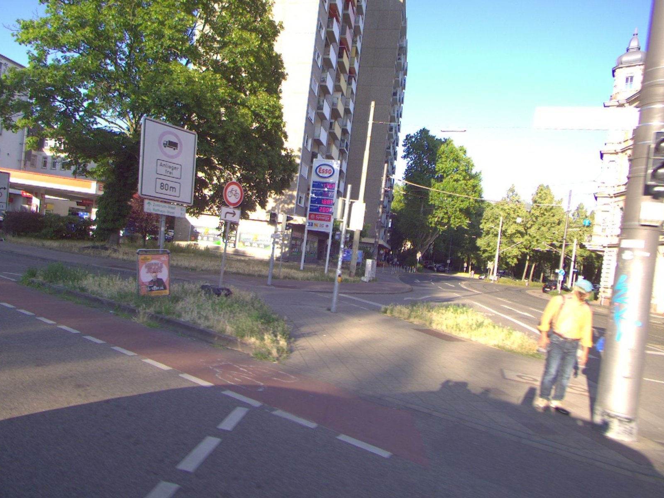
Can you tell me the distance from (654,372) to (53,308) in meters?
12.2

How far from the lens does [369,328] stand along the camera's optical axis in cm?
959

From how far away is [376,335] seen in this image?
8.83 metres

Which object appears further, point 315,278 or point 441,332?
point 315,278

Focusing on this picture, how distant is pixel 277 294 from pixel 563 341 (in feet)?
37.0

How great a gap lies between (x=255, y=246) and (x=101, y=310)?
31.8 m

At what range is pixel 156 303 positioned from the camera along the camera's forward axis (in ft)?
26.1

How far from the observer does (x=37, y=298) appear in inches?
318

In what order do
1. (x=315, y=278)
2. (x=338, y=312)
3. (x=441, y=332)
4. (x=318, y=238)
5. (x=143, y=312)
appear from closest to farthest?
(x=143, y=312) → (x=441, y=332) → (x=338, y=312) → (x=315, y=278) → (x=318, y=238)

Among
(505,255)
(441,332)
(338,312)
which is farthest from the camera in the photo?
(505,255)

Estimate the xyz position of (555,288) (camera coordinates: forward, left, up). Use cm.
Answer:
(4895, -2619, -451)

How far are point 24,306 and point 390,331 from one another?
7.31 metres

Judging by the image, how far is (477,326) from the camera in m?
10.9

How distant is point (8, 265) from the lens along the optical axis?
12779mm

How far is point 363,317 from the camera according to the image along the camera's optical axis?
11530 mm

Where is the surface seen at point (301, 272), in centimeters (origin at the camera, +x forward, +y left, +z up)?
(2379, 182, -134)

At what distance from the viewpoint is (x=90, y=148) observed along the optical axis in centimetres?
1721

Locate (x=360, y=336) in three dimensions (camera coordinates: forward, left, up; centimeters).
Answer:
(850, -59, -176)

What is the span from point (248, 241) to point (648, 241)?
37212 millimetres

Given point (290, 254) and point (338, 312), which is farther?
point (290, 254)

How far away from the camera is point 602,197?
37225 millimetres

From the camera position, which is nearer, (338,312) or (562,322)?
(562,322)

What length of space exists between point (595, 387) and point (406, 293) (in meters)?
17.3
